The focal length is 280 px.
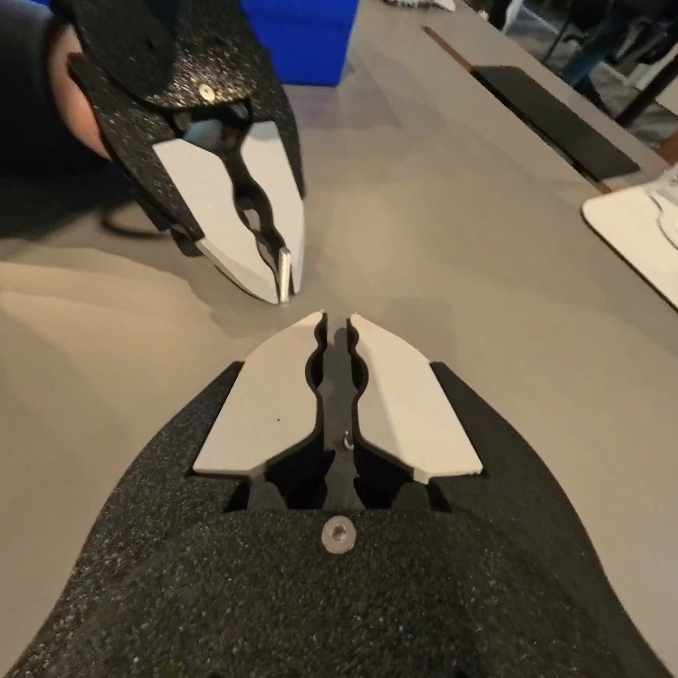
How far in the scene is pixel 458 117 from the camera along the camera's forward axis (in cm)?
34.1

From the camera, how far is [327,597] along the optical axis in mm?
42

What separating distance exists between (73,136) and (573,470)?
34.6 centimetres

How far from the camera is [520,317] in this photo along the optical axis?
21.8 cm

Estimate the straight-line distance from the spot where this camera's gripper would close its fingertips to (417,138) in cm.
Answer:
27.3

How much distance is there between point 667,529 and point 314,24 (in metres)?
0.47

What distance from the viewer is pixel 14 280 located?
0.16m

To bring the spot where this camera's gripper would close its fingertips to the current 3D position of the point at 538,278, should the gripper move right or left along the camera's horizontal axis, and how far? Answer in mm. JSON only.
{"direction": "right", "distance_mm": 169}

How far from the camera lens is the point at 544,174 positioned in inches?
12.50

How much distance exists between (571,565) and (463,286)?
20.0 cm

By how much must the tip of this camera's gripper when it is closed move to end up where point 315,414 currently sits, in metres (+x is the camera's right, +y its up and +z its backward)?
(-0.006, -0.030, 0.067)

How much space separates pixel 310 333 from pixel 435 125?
0.34m

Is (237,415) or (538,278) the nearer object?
(237,415)

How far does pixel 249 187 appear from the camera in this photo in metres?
0.16

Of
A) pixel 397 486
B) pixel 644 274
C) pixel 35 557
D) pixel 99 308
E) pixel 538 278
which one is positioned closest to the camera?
pixel 397 486

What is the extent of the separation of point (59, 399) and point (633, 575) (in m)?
0.31

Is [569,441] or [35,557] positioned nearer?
[35,557]

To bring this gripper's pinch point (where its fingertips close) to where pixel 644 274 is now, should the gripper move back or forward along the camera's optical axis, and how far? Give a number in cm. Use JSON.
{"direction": "forward", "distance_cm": 11.9}

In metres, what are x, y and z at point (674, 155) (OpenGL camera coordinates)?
(1.914, 1.046, -1.622)

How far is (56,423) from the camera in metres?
0.14

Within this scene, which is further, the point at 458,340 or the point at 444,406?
the point at 458,340

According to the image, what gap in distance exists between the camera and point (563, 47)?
258.6cm

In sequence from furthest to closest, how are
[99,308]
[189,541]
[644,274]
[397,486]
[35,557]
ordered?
[644,274]
[99,308]
[35,557]
[397,486]
[189,541]

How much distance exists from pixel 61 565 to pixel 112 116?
0.595 ft

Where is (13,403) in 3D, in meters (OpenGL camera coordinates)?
(-0.156, -0.031, -0.136)

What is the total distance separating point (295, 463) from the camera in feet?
0.22

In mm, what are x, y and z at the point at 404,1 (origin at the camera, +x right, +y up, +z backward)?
(107, 553, -467)
